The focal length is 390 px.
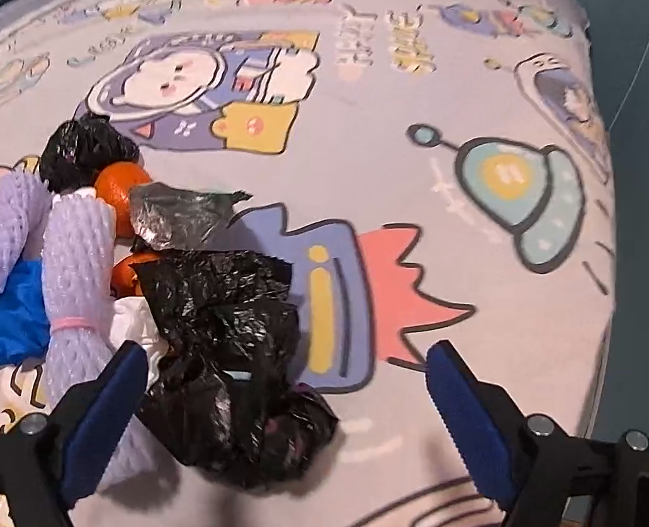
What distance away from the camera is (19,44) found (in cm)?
48.5

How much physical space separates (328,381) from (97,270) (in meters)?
0.129

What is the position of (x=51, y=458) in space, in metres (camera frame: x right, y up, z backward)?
(-0.054, -0.041, -0.057)

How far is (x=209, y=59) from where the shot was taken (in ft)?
1.263

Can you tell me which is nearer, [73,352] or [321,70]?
[73,352]

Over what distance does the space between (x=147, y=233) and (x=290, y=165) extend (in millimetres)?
131

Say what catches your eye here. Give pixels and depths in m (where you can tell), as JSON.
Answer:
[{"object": "crumpled black plastic bag", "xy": [234, 363], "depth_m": 0.157}, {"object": "orange fruit", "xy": [120, 194]}, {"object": "bed", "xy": [507, 269], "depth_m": 0.236}]

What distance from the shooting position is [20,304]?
0.169 metres

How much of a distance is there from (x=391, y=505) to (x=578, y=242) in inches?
9.23

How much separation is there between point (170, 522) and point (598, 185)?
0.438m

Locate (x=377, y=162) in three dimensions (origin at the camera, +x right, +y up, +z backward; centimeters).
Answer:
(4.1, 7.6, -28.7)

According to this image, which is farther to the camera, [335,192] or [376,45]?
[376,45]

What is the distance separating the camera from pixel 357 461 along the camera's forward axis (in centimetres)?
16.8

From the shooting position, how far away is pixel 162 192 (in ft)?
0.611

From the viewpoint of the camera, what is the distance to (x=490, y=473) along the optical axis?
0.235 feet

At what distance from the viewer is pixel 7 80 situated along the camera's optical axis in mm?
396

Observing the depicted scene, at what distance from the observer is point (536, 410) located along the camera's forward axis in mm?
187

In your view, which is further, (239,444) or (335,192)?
(335,192)
